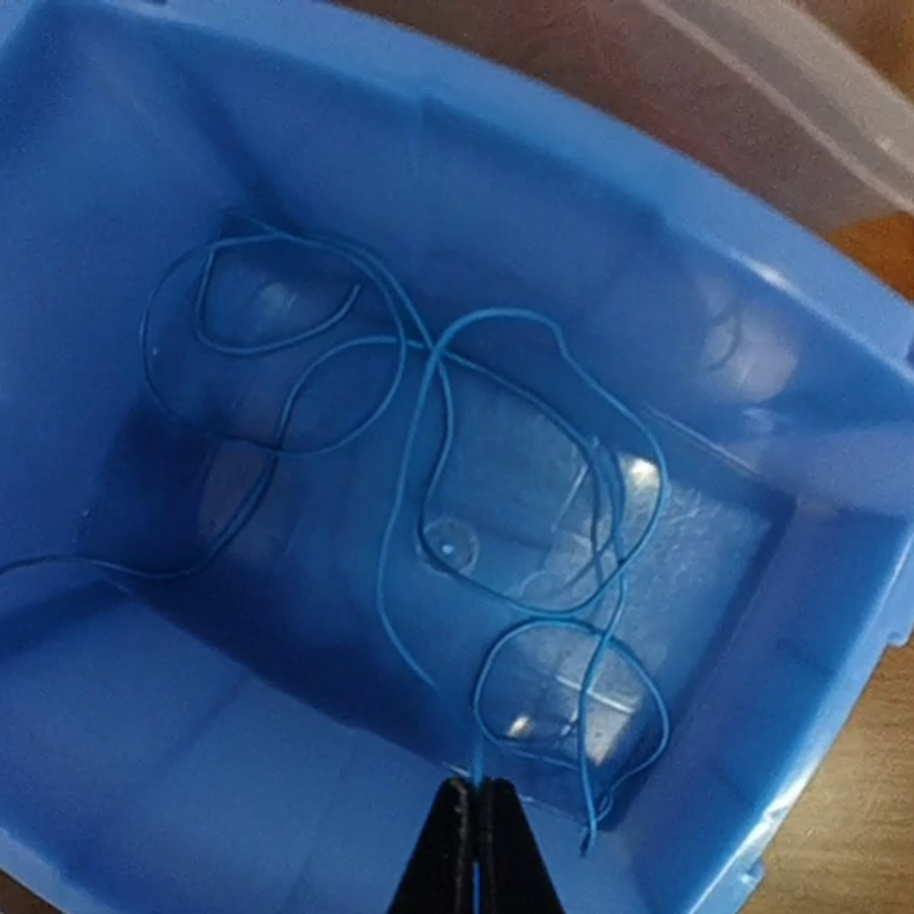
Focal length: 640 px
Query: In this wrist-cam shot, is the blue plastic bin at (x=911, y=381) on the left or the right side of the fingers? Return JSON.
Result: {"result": "right"}
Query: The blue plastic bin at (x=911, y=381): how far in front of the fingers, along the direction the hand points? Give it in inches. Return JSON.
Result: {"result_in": 0.6}
